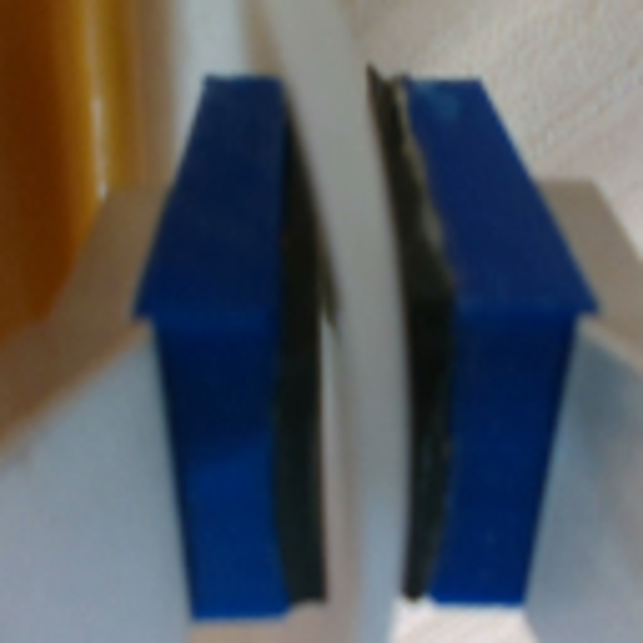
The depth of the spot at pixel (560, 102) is four inches.
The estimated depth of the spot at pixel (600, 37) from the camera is four inches.
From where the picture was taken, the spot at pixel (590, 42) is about four inches away.
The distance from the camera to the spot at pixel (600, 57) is four inches.
